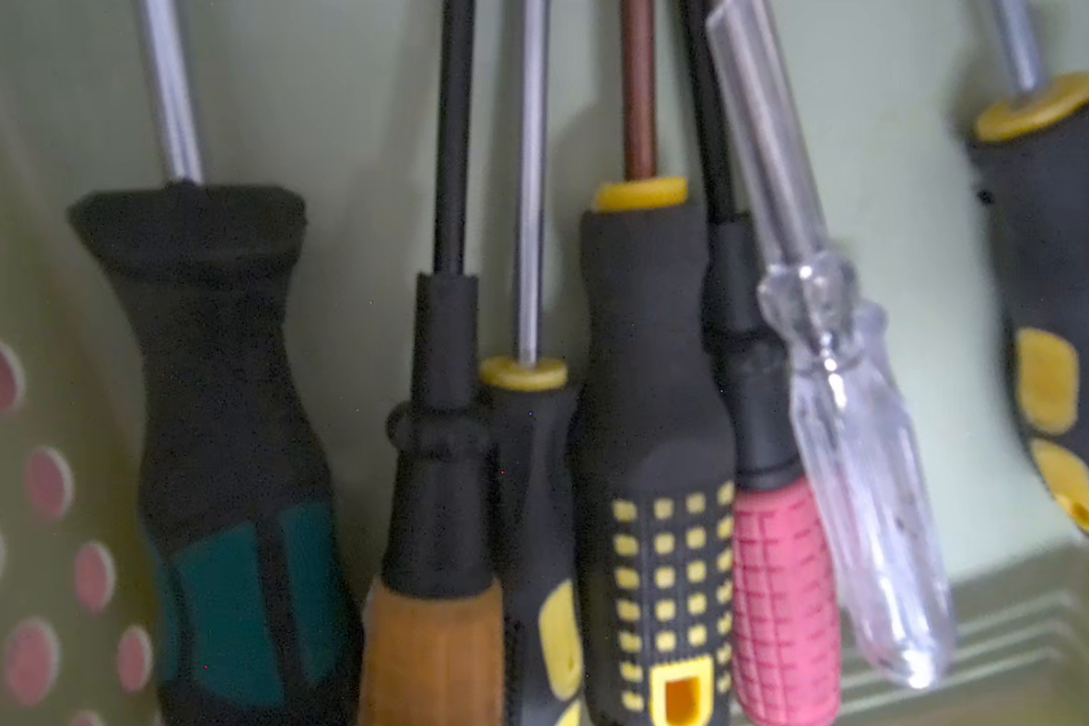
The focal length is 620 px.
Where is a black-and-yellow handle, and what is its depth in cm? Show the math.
Pixel: (650, 426)
Edge pixels: (574, 476), (733, 465)
Size in the image = sqrt((733 - 574)^2 + (476 - 465)^2) = 159 px
Actual size: about 2.6 cm
Distance from the camera = focal length * actual size / size in the image = 620 * 2.6 / 159 = 10.1 cm
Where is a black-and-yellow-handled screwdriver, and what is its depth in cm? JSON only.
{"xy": [527, 394], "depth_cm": 9.8}
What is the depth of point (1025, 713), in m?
0.15
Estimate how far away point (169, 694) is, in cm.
9.3
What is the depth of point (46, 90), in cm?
8.7
